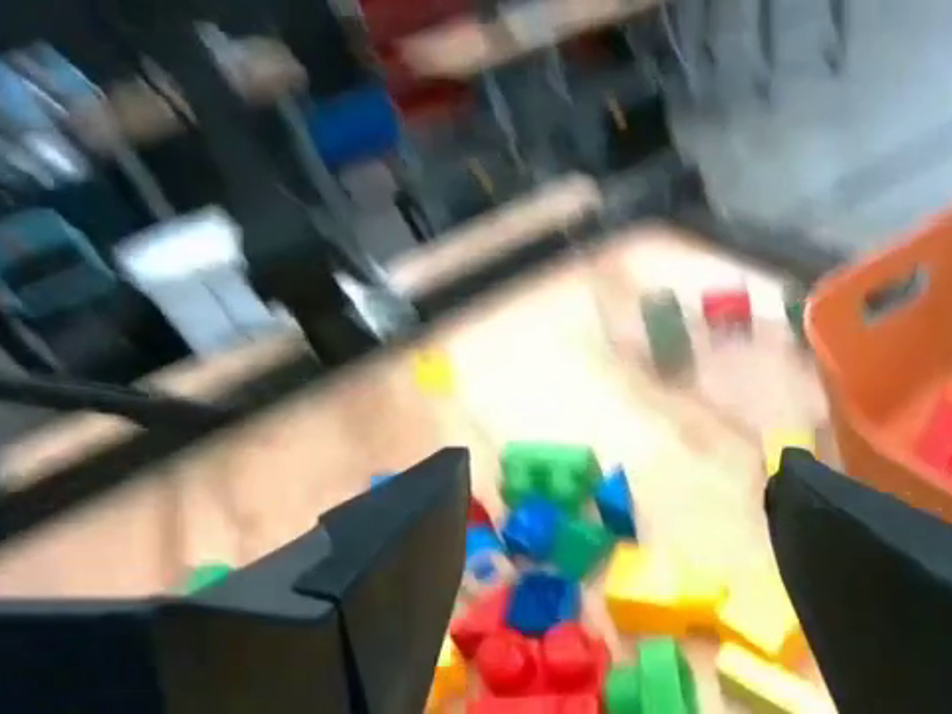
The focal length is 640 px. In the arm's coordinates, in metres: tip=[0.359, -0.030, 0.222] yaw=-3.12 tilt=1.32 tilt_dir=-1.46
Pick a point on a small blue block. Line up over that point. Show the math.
Small blue block: at (546, 594)
Where the gripper would land: below the image
Error right in the image ≈ -0.091 m
Error up in the image ≈ 0.127 m
Image right, in the arm's axes = (cos(yaw), sin(yaw)) = (cos(-3.12), sin(-3.12)) = (-1.000, -0.022)
Image up, in the arm's axes = (-sin(yaw), cos(yaw)) = (0.022, -1.000)
Move = error right × image right + error up × image up = -0.091 × (-1.000, -0.022) + 0.127 × (0.022, -1.000) = (0.094, -0.125) m
Target = tip + move = (0.359, -0.030) + (0.094, -0.125) = (0.453, -0.155) m
Distance to move = √(0.094² + (-0.125)²) = 0.156 m
Lined up before moving (within 0.02 m)? 0.156 ≥ 0.02, so no
